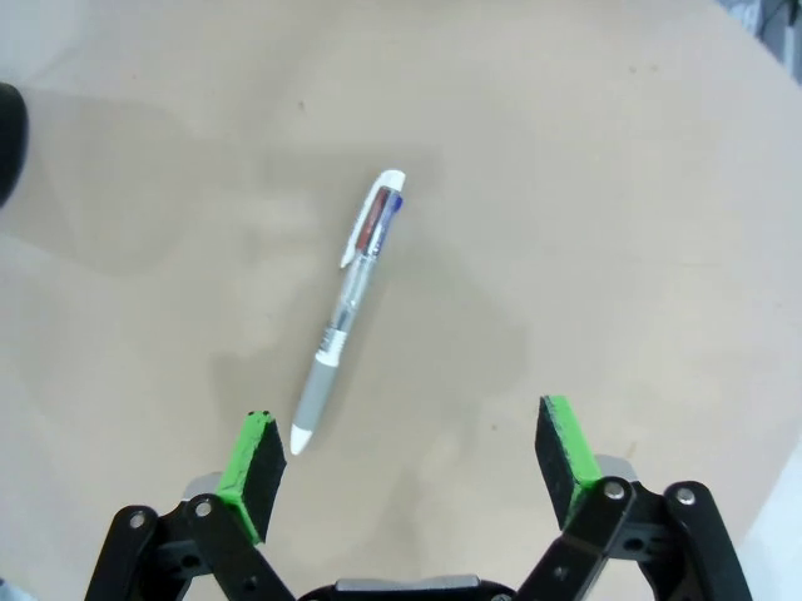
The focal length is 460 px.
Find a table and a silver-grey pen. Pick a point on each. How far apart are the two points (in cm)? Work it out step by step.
Table: at (602, 188), depth ≈ 21.4 cm
Silver-grey pen: at (352, 304), depth ≈ 20.1 cm
Difference across the image ≈ 13.9 cm
Depth difference = 21.4 - 20.1 = 1.3 cm
Distance = sqrt(difference across the image^2 + depth difference^2) = sqrt(13.9^2 + 1.3^2) = 14.0 cm
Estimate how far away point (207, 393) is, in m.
0.206
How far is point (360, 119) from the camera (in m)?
0.193
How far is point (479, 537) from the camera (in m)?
0.244
